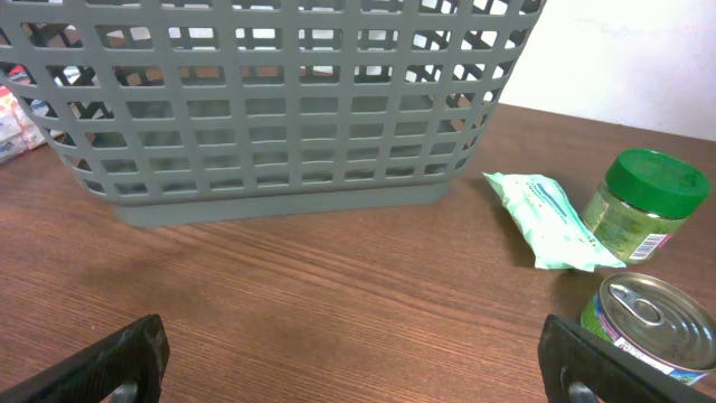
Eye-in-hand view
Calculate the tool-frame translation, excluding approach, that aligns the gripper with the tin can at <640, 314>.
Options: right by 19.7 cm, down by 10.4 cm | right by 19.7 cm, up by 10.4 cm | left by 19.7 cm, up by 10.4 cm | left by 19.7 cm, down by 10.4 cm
right by 19.7 cm, down by 10.4 cm
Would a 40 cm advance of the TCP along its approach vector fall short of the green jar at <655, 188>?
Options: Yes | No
No
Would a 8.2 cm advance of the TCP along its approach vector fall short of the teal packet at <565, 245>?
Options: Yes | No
Yes
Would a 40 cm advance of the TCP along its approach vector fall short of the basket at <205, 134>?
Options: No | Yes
No
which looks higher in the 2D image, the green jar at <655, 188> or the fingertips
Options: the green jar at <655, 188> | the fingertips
the green jar at <655, 188>
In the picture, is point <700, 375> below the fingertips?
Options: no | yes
yes
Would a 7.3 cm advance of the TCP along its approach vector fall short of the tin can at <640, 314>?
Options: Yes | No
Yes
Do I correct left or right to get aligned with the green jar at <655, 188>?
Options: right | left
right
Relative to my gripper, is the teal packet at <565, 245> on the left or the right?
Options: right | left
right
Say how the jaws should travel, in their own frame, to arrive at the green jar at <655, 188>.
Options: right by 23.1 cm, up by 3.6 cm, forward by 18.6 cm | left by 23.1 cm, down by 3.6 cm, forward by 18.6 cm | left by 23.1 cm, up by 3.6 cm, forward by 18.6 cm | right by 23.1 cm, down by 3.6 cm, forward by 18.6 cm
right by 23.1 cm, down by 3.6 cm, forward by 18.6 cm
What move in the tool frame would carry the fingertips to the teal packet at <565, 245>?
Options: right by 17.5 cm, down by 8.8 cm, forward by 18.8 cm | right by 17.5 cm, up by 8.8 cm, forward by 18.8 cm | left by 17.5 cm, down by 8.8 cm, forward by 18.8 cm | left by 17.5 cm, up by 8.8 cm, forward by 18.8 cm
right by 17.5 cm, down by 8.8 cm, forward by 18.8 cm
